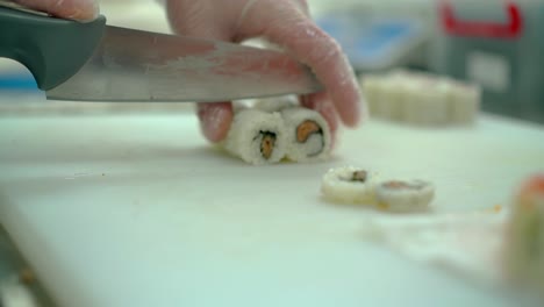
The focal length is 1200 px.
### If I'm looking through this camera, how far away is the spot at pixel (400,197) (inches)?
I'd estimate 20.0 inches.

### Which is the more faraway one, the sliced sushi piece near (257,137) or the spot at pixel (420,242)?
It would be the sliced sushi piece near (257,137).

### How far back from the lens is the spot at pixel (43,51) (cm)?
Around 55.6 centimetres.

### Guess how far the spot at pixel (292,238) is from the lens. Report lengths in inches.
Close to 19.1 inches.

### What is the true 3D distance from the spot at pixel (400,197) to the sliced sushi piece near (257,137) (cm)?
Roughly 12.3 centimetres.

